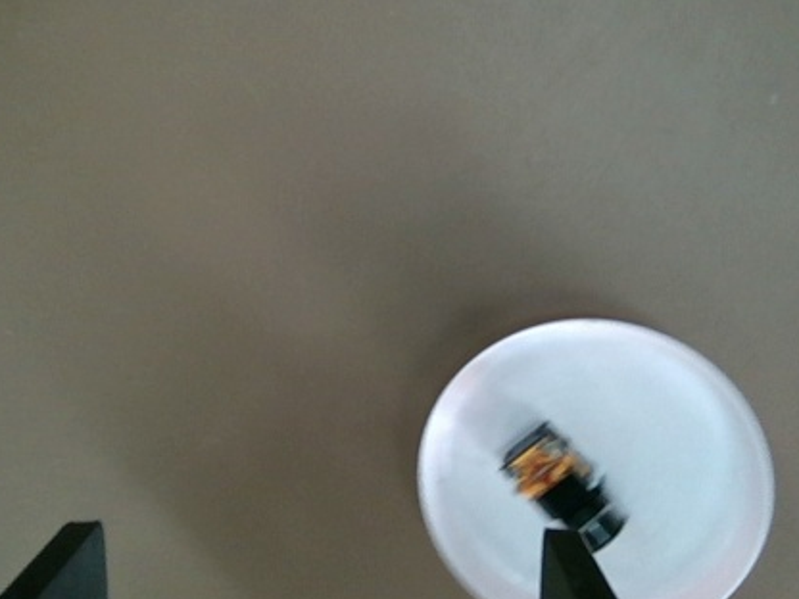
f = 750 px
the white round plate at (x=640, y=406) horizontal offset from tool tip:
right by 15.5 cm
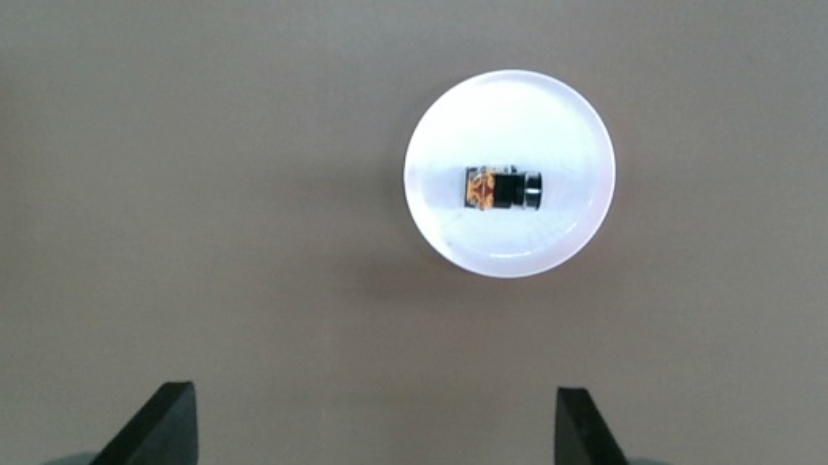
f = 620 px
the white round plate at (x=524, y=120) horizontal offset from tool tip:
right by 10.5 cm
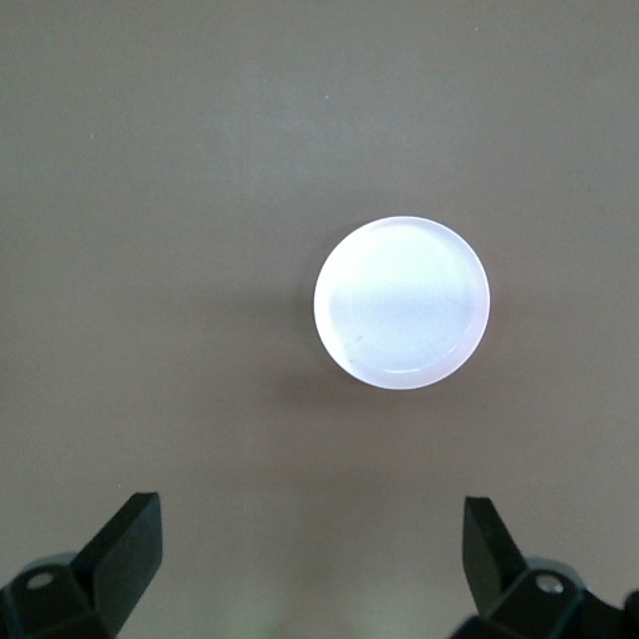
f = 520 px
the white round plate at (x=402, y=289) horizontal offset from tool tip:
right by 7.0 cm
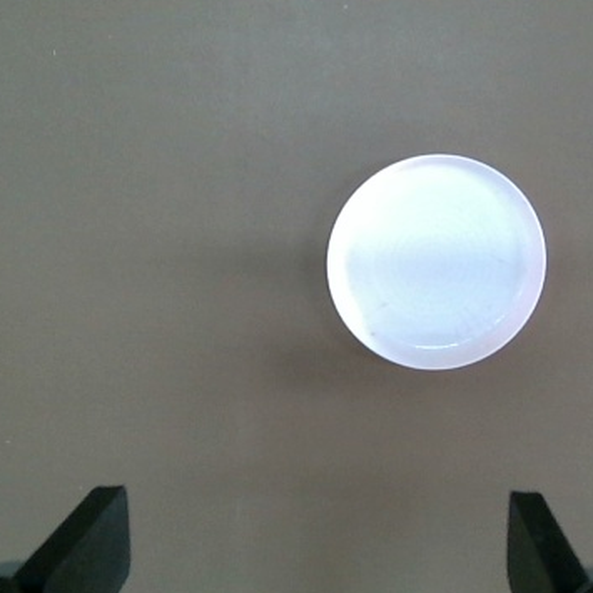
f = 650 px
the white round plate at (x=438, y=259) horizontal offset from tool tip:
right by 7.7 cm
